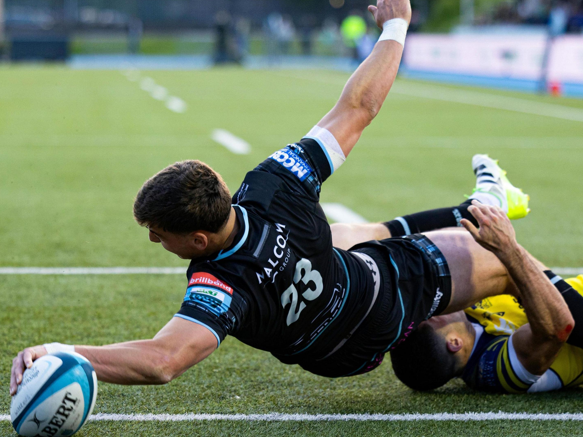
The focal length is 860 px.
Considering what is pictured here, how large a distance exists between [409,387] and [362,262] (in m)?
0.70

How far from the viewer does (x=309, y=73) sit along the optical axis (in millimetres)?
37118

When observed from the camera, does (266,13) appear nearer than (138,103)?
No

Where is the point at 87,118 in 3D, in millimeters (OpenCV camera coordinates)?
(-3723, -1828, 15796)

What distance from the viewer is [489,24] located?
140 feet

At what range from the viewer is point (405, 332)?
341 cm

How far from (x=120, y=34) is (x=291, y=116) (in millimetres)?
35882

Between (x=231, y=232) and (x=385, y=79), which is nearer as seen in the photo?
(x=231, y=232)

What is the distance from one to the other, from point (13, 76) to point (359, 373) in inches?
1124

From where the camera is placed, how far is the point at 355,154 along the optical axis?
456 inches

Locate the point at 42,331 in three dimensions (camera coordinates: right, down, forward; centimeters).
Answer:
(-126, 58, 440)

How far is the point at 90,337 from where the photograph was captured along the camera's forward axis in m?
4.32

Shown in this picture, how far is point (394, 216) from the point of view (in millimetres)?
7334

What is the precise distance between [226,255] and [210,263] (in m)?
0.06

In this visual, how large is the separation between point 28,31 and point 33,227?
40.9 m

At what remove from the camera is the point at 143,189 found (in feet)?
9.32

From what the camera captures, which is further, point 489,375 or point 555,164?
point 555,164

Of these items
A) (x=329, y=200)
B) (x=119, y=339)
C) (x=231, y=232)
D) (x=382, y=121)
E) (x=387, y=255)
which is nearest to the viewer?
(x=231, y=232)

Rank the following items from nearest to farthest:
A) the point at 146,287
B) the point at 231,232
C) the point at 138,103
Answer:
the point at 231,232 → the point at 146,287 → the point at 138,103

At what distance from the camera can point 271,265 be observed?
2.87 meters

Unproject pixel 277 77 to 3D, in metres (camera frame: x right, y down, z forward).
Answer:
(-0.55, -5.39, 32.73)

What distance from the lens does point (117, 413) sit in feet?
11.0

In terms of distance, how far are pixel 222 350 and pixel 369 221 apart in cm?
325
